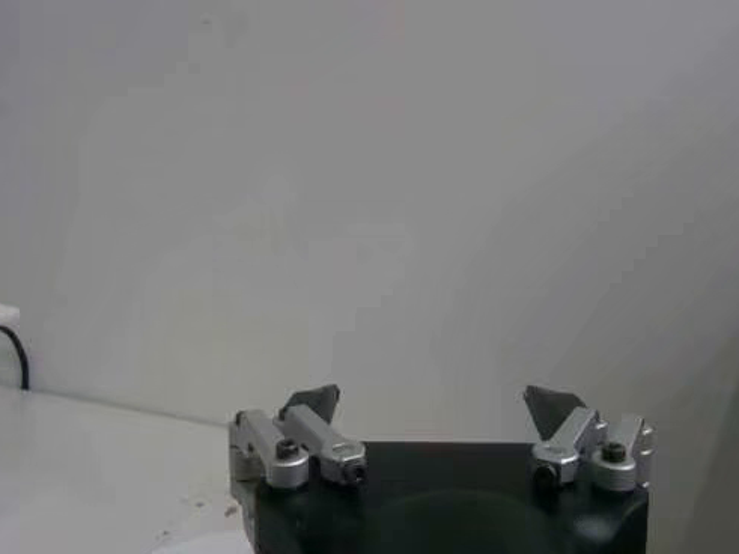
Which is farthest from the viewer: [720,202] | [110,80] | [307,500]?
[110,80]

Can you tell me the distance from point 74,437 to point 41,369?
0.137m

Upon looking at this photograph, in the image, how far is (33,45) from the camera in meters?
0.587

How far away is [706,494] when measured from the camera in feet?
1.806

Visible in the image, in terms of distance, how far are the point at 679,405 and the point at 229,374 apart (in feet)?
1.749

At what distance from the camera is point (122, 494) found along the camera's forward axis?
1.551 feet

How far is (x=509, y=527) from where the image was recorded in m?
0.120

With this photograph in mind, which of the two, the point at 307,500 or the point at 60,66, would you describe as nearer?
the point at 307,500

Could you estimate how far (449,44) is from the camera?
1.712 ft

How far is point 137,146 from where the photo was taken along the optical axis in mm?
589

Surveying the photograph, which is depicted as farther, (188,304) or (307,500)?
(188,304)

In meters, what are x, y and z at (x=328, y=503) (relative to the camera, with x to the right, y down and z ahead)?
(-0.011, 0.061, 0.133)

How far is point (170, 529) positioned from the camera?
438 millimetres

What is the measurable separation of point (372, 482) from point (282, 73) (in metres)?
0.512

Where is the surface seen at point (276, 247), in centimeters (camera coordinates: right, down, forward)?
(-10.7, -3.4, 58.3)

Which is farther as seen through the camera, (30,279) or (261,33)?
(30,279)

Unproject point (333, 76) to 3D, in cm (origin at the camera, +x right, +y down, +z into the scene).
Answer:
(-3.9, -22.1, 54.8)

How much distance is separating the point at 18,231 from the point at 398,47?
1.629 feet

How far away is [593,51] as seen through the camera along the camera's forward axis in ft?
1.643

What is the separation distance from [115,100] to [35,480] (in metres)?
0.404

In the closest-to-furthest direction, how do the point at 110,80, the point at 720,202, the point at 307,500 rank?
1. the point at 307,500
2. the point at 720,202
3. the point at 110,80

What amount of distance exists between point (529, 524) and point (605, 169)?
0.484 meters

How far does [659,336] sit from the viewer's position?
1.746 ft
